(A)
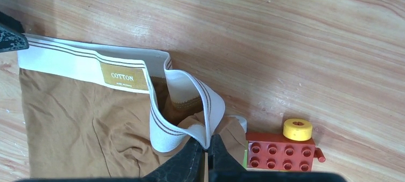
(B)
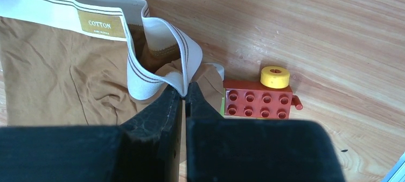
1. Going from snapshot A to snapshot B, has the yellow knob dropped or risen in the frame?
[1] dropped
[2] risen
[2] risen
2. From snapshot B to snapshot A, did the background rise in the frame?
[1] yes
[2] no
[2] no
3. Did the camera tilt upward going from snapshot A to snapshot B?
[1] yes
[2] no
[2] no
